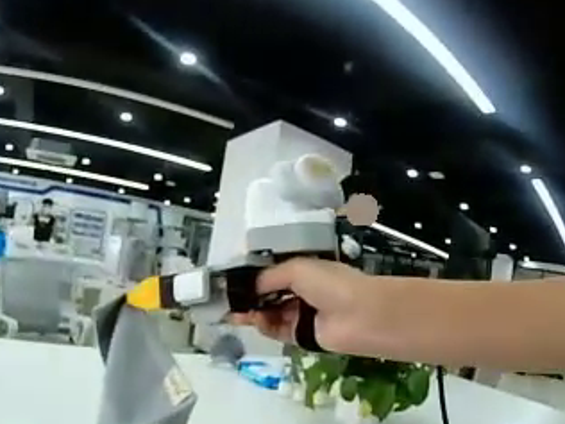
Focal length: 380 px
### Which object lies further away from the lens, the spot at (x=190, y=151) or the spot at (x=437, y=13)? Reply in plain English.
It would be the spot at (x=190, y=151).

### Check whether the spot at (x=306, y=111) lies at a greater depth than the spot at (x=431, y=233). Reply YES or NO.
NO.

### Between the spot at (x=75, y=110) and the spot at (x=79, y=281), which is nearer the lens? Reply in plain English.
Going with the spot at (x=79, y=281).

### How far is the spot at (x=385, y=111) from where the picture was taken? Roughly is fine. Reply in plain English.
It's about 3.9 meters away.

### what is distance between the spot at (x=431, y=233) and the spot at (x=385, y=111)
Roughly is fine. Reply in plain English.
About 2.8 meters apart.

